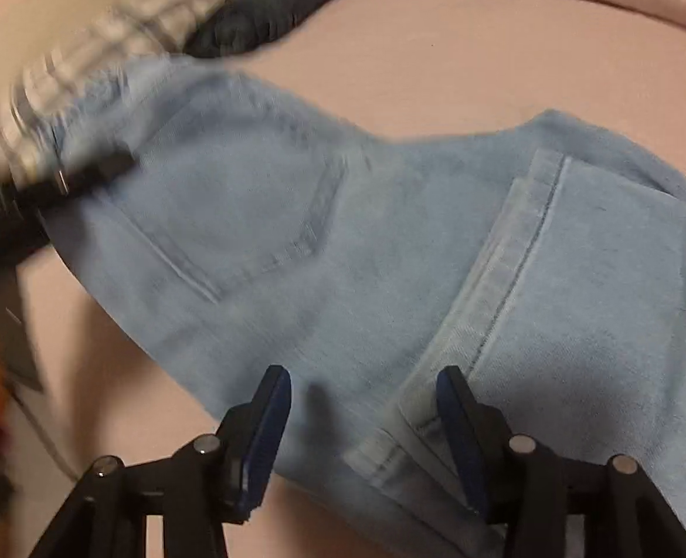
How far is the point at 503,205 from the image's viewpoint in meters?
0.146

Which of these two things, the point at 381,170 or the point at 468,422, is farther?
the point at 381,170

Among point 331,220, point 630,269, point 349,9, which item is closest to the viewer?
point 630,269

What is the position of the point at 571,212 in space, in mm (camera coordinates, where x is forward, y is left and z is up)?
(130, -97, 29)

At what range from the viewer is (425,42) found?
270 millimetres

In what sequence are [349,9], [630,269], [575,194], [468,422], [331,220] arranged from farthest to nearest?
[349,9]
[331,220]
[575,194]
[630,269]
[468,422]

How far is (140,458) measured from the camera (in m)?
0.158

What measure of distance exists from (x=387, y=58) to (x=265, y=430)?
30.3 cm

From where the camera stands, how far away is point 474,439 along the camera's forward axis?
0.075 m

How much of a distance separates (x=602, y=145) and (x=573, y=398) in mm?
127

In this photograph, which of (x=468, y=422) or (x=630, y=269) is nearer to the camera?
(x=468, y=422)

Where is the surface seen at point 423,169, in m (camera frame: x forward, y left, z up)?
(0.175, -0.040, 0.056)

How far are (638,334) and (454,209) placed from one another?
0.096m

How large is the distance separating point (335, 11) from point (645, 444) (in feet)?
1.779

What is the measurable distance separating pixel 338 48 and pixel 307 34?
0.098 meters

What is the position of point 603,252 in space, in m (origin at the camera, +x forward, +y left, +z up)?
(0.117, -0.103, 0.011)

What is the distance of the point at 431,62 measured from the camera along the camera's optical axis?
0.247m

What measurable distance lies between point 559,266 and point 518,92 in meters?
0.146

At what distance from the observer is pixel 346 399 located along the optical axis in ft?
0.436

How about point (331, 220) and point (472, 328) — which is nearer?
point (472, 328)

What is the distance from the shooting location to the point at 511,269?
0.130 metres

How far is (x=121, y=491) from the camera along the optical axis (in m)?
0.057

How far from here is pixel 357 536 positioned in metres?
0.110
